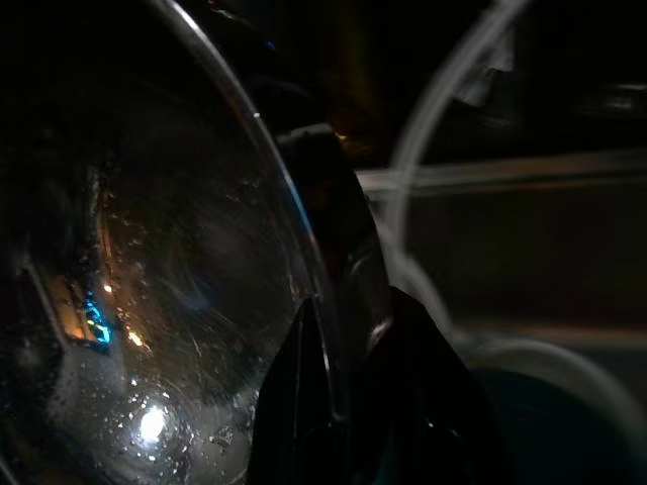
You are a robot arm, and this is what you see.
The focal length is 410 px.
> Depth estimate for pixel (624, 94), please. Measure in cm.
38.4 cm
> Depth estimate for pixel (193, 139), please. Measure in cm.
11.4 cm
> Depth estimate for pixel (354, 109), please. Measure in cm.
42.1 cm
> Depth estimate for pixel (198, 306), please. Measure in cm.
13.3 cm
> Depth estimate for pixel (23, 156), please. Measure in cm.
14.0 cm
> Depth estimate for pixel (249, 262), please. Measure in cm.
11.7 cm
